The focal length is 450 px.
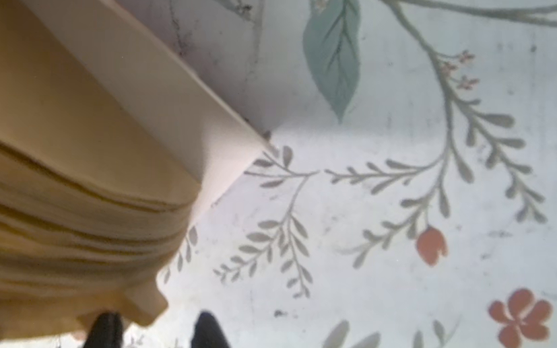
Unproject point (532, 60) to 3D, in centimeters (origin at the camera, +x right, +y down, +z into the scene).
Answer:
(6.3, -2.9, 13.6)

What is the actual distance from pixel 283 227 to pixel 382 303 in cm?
3.6

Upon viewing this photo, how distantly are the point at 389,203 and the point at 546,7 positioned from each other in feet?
0.202

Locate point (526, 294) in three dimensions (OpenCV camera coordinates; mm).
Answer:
(65, 29, 158)

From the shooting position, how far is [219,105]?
5.16 inches

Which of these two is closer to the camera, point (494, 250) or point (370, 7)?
point (370, 7)

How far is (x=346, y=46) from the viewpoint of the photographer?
0.130 m

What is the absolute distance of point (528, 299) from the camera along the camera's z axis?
15.8 centimetres

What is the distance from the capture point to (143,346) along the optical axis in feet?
0.509

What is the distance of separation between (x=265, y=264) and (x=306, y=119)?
0.144 ft

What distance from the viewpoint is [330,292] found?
15.3 centimetres

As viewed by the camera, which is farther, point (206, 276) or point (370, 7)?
point (206, 276)

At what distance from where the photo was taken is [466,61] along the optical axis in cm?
13.5

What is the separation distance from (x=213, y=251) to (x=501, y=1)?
101 mm

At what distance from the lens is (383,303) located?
156 millimetres

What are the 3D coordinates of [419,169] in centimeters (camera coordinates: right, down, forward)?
(3.7, -0.2, 14.3)

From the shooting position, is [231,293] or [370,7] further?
[231,293]

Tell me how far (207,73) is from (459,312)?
97 millimetres

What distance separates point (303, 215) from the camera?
0.475ft

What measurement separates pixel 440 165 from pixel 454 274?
0.031m

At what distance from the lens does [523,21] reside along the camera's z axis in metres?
0.133
